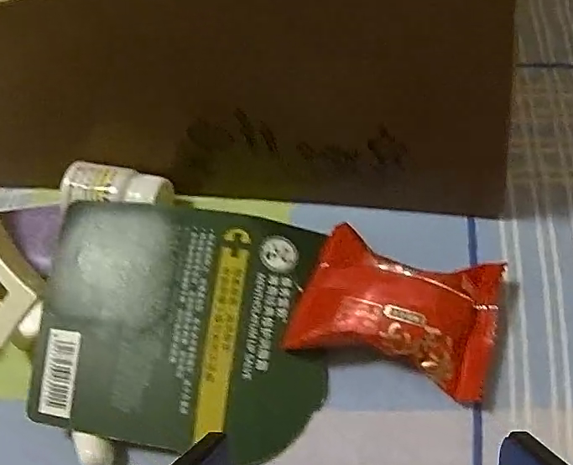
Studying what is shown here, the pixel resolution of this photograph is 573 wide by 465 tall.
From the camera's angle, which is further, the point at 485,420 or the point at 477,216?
the point at 477,216

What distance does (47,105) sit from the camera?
0.250 meters

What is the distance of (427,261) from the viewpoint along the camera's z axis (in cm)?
23.6

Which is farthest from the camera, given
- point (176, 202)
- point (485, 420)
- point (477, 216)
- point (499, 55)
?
point (176, 202)

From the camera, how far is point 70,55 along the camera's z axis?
0.219 m

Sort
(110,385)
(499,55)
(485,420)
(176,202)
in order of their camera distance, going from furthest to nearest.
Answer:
1. (176,202)
2. (110,385)
3. (485,420)
4. (499,55)

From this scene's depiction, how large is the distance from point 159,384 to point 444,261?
0.115 m

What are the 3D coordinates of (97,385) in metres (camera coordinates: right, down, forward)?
(-0.070, 0.054, 0.217)

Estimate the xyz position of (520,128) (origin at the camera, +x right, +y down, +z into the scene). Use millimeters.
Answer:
(102, -47, 261)

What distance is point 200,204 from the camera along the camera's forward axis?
0.921 feet

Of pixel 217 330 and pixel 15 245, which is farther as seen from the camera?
pixel 15 245

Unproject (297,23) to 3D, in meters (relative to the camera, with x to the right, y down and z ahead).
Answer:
(0.002, -0.063, 0.182)

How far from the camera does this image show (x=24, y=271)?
24.9 cm

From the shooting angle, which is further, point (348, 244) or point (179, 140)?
point (179, 140)

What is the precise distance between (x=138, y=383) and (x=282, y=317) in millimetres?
57

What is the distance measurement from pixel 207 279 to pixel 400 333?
7.3 cm

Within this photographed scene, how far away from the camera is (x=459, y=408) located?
0.656 ft

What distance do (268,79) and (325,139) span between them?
3.3 centimetres

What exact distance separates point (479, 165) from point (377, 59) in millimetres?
58

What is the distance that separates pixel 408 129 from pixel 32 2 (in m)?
0.140

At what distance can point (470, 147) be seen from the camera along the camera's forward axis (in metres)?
0.207

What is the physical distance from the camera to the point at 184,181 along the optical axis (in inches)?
10.82

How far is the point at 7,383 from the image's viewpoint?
252 millimetres
